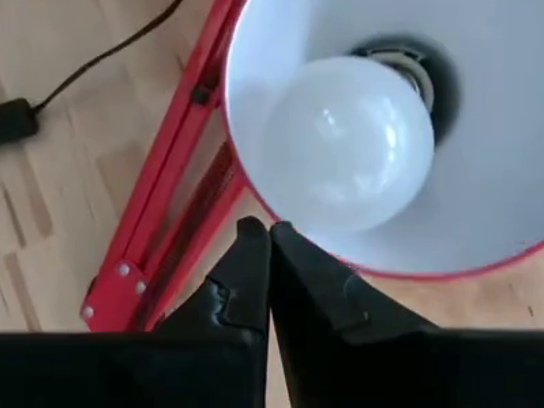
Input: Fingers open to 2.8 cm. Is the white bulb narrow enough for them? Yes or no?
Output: No
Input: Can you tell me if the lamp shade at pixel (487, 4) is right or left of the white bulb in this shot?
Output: Right
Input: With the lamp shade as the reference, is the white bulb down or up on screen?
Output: Down
